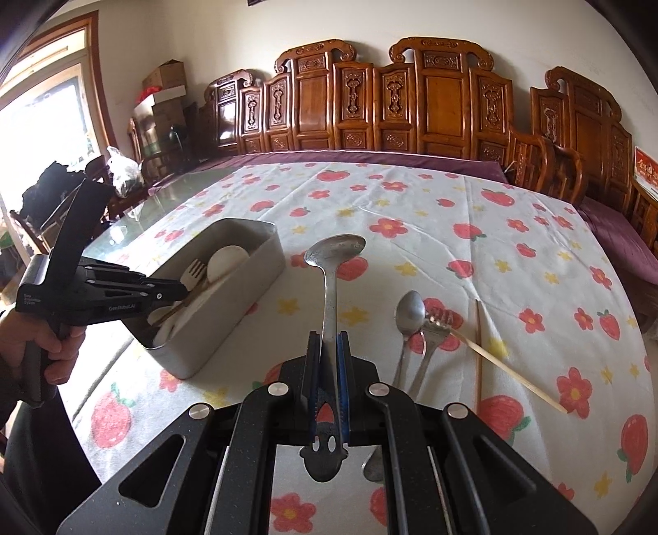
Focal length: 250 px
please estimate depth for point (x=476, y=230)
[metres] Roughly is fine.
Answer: I'd estimate 0.34 metres.
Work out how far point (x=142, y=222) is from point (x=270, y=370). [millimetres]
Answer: 659 millimetres
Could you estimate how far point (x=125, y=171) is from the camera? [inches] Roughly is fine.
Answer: Approximately 53 inches.
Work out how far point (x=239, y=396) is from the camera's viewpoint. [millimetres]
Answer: Estimated at 195 millimetres.
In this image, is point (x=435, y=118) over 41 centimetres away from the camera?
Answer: yes
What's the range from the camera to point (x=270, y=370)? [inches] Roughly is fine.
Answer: Approximately 8 inches.
